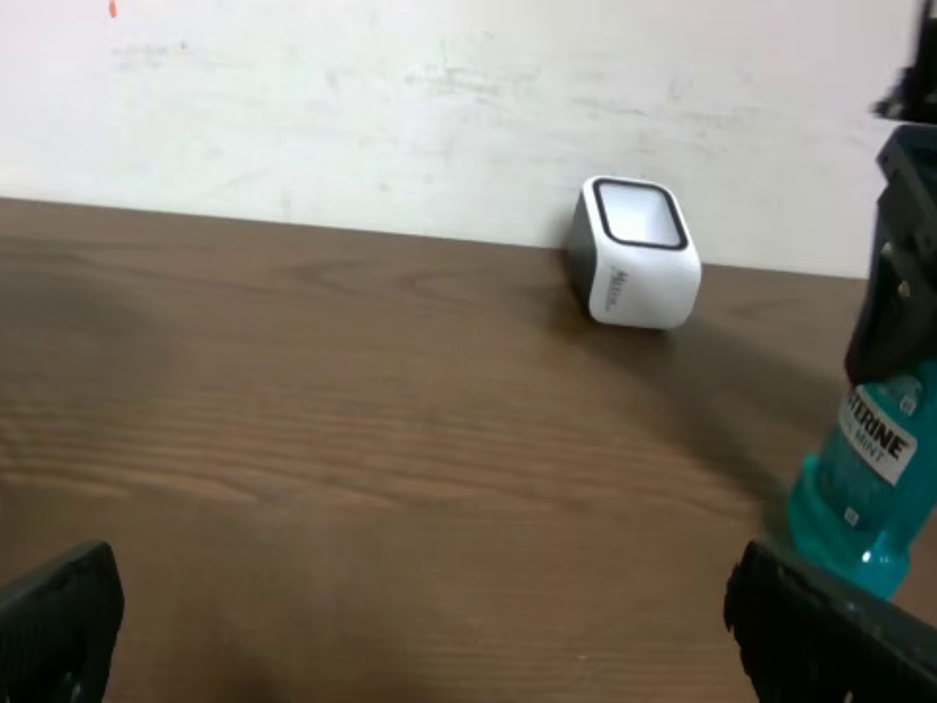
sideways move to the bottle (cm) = right: 20.3
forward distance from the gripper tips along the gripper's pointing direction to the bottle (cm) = 14.8
